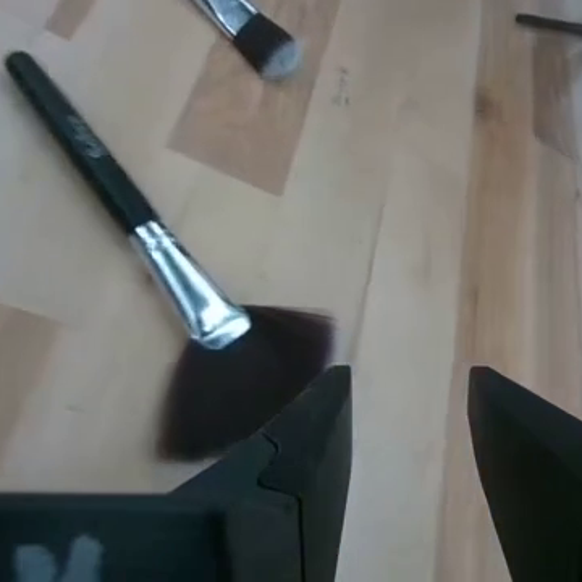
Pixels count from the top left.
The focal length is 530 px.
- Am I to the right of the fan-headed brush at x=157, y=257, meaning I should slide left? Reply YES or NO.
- YES
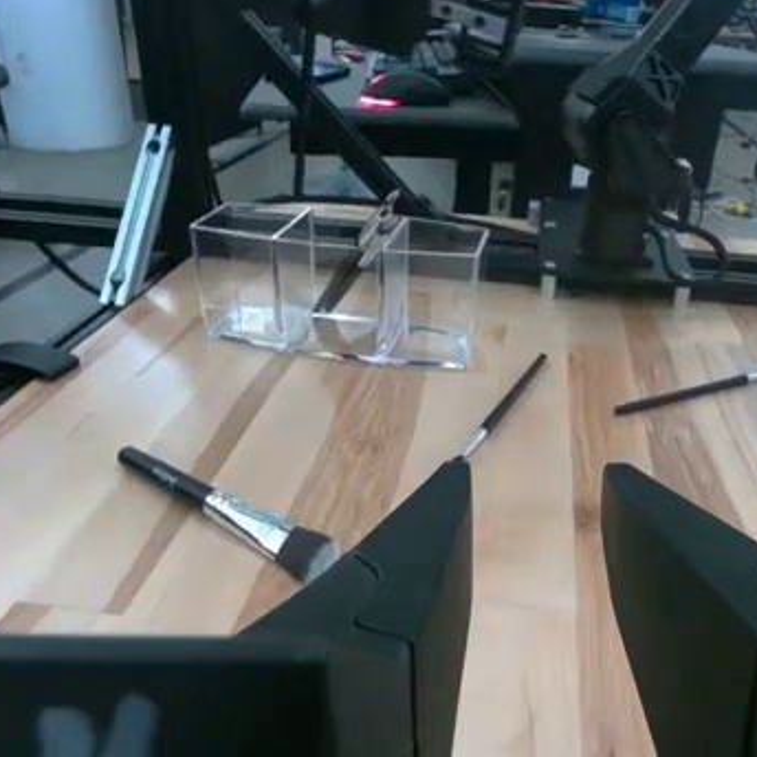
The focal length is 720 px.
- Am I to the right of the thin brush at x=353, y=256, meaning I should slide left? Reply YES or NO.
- YES
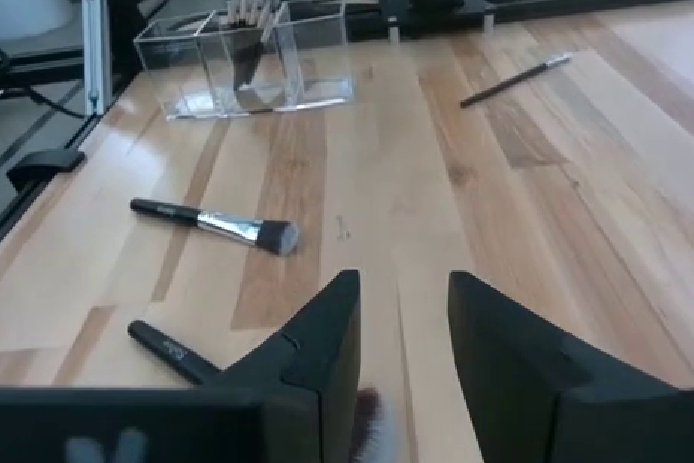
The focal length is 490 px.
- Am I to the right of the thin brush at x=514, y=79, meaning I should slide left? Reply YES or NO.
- NO
